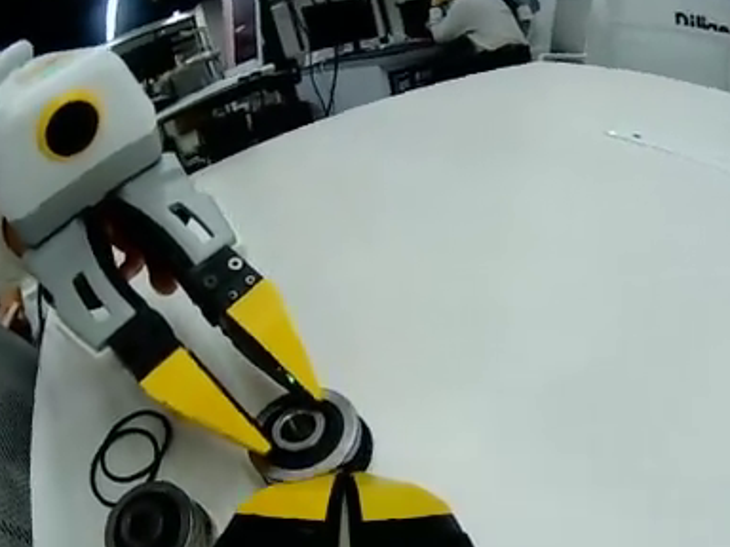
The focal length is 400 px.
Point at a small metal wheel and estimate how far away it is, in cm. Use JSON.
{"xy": [320, 437], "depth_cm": 12.9}
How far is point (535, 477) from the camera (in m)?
0.112
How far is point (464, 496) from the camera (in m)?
0.116
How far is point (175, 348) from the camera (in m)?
0.133
